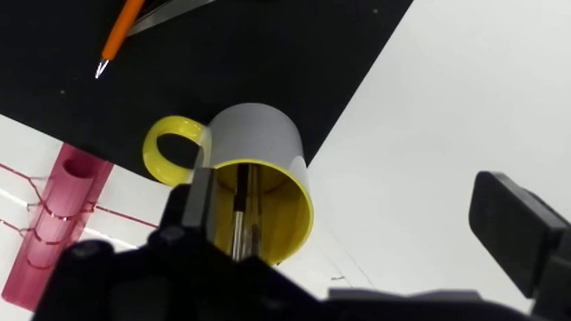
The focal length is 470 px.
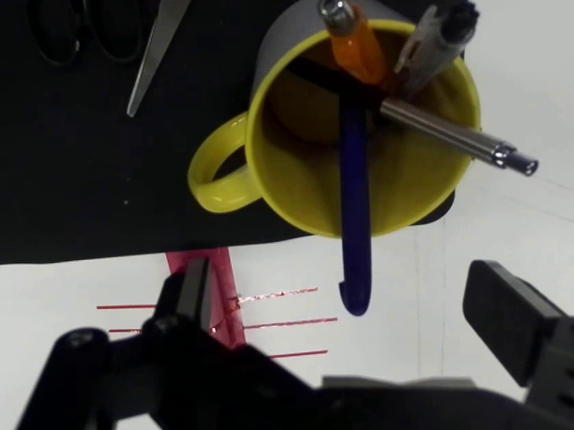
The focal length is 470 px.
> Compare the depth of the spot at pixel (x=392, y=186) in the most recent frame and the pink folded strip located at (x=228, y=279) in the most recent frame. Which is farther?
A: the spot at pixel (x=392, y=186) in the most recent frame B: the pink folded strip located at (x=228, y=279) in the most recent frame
B
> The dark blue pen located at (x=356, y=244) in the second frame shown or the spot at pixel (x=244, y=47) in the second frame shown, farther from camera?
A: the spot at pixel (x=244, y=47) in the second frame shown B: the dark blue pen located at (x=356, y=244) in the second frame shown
A
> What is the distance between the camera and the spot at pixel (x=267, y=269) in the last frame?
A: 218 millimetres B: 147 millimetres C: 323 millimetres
C
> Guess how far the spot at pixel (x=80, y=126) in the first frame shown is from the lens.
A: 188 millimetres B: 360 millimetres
B
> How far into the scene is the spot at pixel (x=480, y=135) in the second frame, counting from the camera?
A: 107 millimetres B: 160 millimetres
B
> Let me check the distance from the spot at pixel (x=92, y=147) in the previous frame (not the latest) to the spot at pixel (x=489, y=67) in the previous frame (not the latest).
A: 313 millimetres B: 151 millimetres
A
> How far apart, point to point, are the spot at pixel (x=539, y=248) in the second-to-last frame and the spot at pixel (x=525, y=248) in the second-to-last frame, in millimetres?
7 millimetres
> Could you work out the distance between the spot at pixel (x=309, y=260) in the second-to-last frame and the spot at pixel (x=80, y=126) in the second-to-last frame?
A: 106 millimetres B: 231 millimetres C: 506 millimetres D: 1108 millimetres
B
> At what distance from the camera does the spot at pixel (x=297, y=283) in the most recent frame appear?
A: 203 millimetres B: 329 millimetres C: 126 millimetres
B
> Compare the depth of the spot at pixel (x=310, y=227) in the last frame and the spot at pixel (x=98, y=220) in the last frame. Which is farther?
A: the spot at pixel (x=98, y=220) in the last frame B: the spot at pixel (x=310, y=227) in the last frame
A
